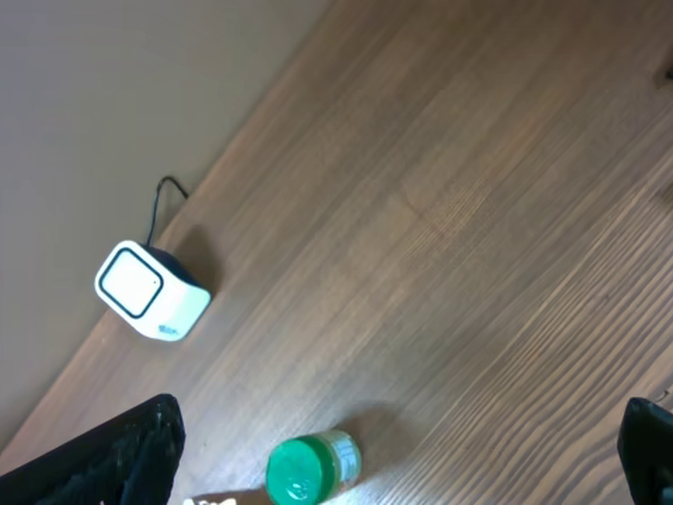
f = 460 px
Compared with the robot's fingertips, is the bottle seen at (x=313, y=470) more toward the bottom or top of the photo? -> Bottom
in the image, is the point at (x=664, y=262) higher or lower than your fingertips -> Higher
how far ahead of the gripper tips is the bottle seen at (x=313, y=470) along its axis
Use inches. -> 8.9 inches
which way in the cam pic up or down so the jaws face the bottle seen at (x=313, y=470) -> Down
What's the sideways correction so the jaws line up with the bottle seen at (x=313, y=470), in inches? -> 3.3 inches left
